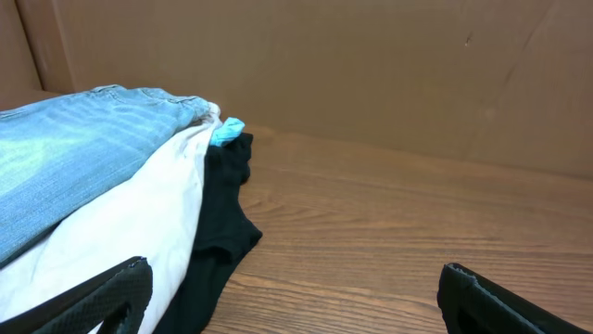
I want to know how far the surface at (304,62) is from the camera. Answer in centimeters.
Roughly 55.1 centimetres
In the actual world, the surface at (88,311) is how far from the surface at (304,62), in centimeters?
Roughly 53.7 centimetres
How far does the camera sit from the surface at (206,75), in centimeters?
Roughly 57.5 centimetres
What's the z-distance of the surface at (227,194) from the camera, in centimeters?
Roughly 37.4 centimetres
